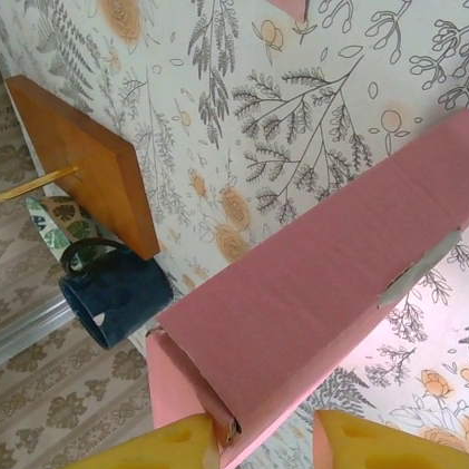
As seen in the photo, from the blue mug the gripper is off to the right.
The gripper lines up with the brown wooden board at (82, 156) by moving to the left.
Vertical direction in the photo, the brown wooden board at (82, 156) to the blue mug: down.
